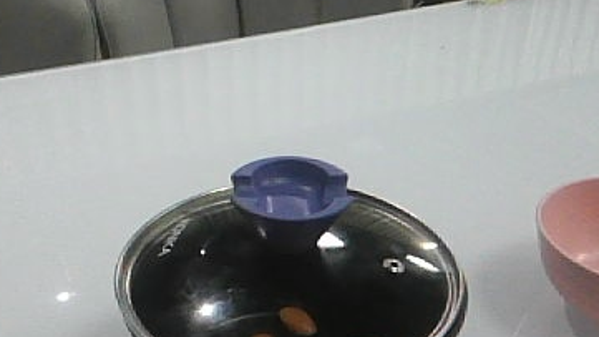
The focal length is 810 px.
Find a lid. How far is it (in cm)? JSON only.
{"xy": [243, 244], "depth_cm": 41.1}
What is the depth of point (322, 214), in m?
0.37
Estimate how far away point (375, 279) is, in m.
0.40
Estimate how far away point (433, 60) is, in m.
0.90
